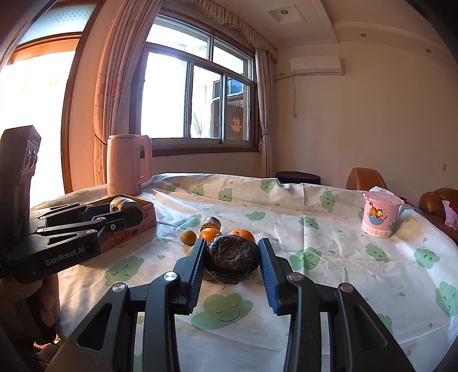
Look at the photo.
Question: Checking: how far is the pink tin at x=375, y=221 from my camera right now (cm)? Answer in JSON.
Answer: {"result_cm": 27.9}

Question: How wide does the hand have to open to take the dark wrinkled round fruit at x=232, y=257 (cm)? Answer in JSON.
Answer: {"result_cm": 3.3}

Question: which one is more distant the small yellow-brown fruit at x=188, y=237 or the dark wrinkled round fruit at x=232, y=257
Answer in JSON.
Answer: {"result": "small yellow-brown fruit"}

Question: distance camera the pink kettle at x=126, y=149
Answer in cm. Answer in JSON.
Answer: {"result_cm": 49.4}

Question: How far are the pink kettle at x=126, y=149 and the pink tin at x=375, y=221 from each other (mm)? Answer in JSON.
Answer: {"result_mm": 723}

